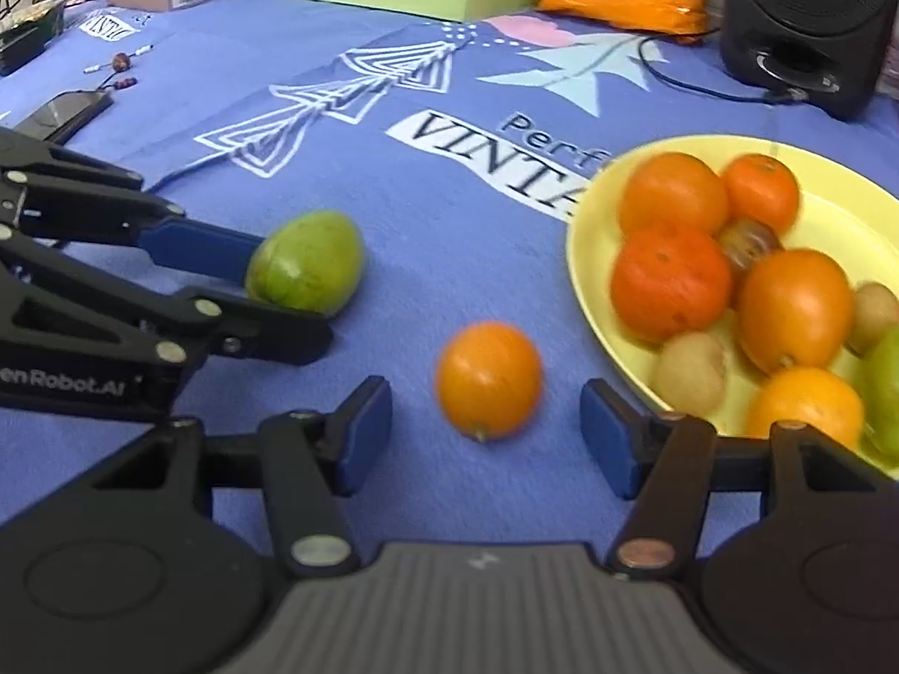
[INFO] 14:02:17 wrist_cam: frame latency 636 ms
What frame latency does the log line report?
The log line reports a frame latency of 636 ms.
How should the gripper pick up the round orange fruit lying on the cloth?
Grip it gently around its sides
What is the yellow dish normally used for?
Holding or serving food
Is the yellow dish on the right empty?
No, the yellow dish has several pieces of fruit in it.
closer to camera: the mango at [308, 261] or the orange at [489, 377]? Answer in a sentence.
Measured from the camera, the closer of the mango at [308, 261] and the orange at [489, 377] is the orange.
